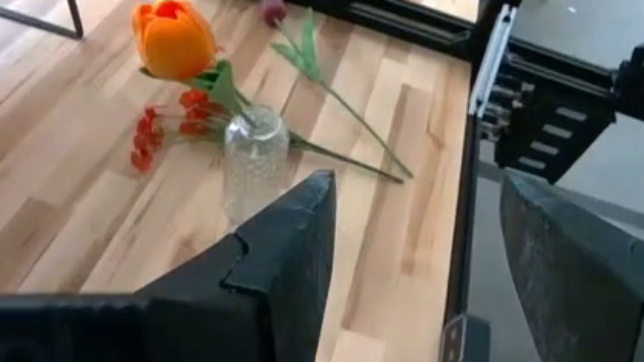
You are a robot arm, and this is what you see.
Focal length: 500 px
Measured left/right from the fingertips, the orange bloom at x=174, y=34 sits 10.1 centimeters left.
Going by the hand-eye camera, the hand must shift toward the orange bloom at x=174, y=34 up.
